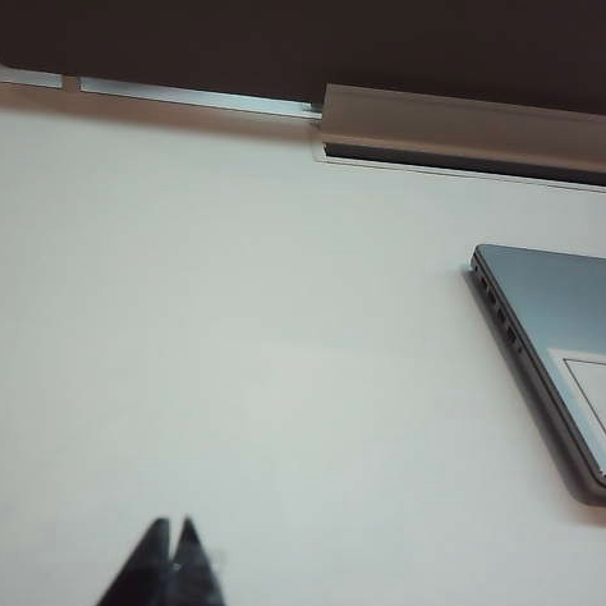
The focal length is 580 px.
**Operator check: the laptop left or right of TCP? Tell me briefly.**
Measured against the claw, the laptop lies right.

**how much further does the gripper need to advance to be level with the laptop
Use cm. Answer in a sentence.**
The forward distance from the fingertips along the tool axis to the laptop is 27.5 centimeters.

